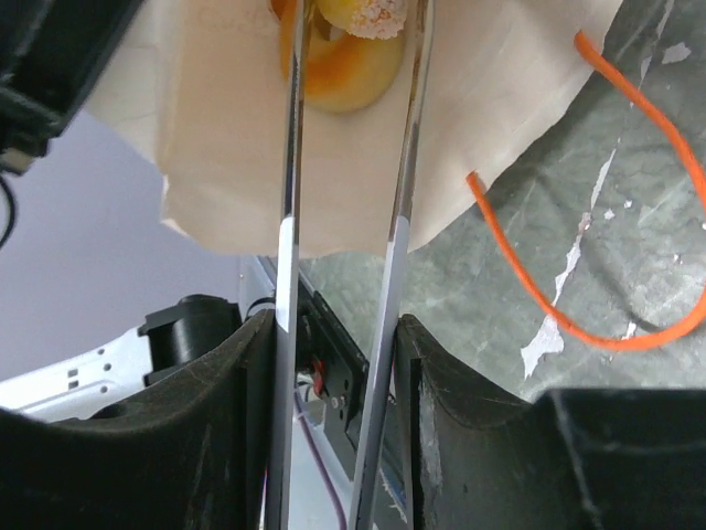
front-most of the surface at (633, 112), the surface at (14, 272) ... The surface at (633, 112)
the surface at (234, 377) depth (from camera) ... 93 millimetres
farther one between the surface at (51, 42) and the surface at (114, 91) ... The surface at (114, 91)
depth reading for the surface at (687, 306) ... 166 millimetres
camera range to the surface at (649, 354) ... 180 millimetres
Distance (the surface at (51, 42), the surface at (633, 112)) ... 215 millimetres
